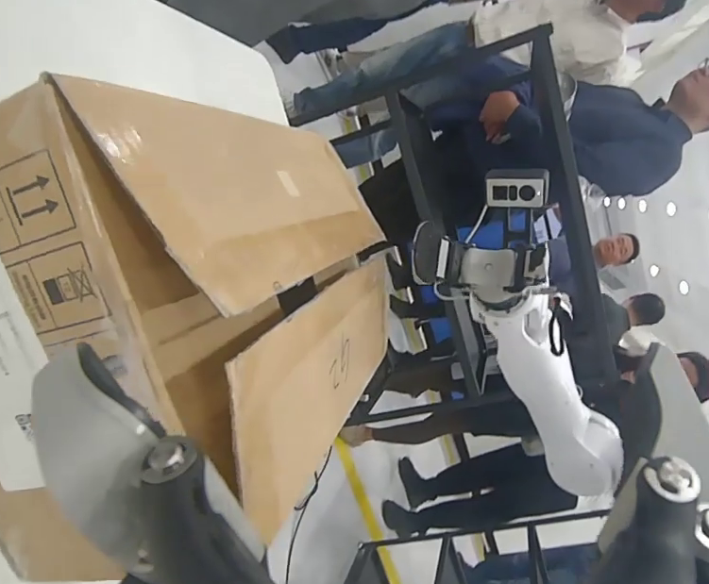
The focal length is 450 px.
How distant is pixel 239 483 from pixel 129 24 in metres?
0.476

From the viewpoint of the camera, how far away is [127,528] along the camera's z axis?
0.267 feet

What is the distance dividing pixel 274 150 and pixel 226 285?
0.541 ft

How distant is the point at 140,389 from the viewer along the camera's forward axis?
0.203 metres

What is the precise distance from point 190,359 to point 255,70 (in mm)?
621

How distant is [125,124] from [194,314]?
0.087 m

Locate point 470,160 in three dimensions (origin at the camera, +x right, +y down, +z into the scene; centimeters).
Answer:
(37.6, -42.8, 146.9)

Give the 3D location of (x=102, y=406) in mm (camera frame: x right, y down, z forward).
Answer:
(-45, 20, 86)

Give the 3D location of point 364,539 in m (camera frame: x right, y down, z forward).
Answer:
(0.037, 1.099, 1.940)

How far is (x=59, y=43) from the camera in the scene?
1.322 feet

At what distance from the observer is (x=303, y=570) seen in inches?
61.58

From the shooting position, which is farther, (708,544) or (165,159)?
(165,159)

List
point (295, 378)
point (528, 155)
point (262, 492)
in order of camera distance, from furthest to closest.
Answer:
point (528, 155) → point (295, 378) → point (262, 492)

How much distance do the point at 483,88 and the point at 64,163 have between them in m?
1.378

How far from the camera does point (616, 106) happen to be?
128.1 cm

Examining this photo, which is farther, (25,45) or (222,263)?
(25,45)

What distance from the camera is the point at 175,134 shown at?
23.8cm

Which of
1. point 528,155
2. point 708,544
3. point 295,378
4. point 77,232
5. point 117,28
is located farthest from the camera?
point 528,155

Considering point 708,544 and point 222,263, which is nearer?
point 708,544

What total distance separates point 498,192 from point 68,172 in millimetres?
399

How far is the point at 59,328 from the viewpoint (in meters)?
0.209

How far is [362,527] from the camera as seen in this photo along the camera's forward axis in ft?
6.438

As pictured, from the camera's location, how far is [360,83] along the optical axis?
6.178 ft
